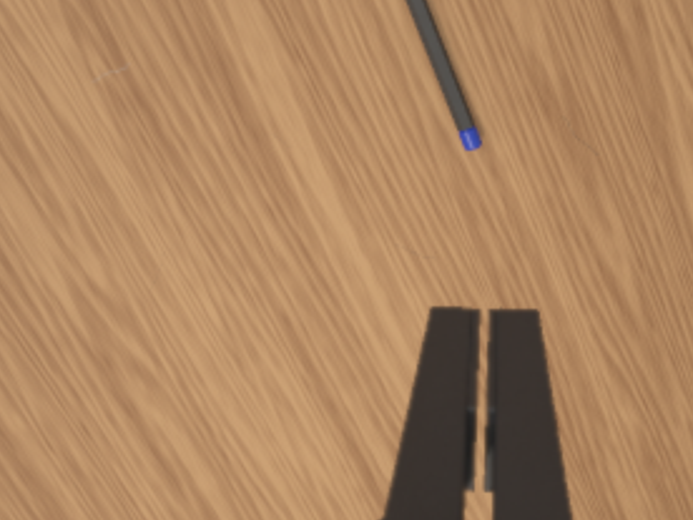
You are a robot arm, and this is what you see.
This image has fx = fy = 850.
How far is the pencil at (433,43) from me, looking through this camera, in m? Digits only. 0.336
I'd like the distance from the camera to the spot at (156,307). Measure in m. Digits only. 0.377
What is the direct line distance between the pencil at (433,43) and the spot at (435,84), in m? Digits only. 0.019
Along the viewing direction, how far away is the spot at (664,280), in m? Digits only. 0.386
